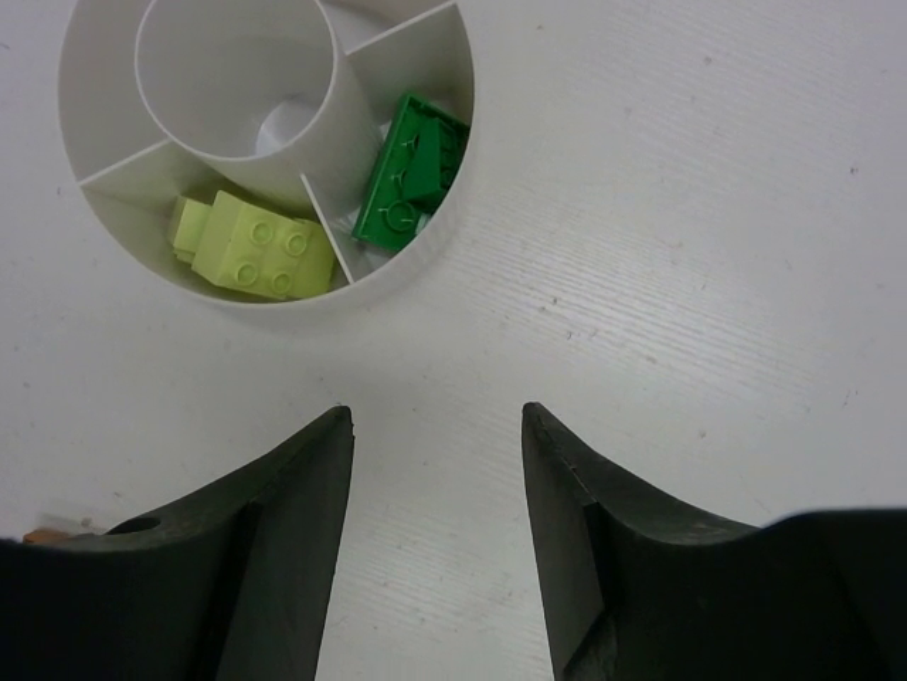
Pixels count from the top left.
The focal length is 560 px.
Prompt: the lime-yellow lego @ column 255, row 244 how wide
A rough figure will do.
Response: 32mm

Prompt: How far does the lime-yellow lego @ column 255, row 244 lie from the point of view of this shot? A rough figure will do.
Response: 202mm

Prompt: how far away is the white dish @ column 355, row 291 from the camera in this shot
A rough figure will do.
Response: 193mm

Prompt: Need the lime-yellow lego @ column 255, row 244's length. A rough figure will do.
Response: 63mm

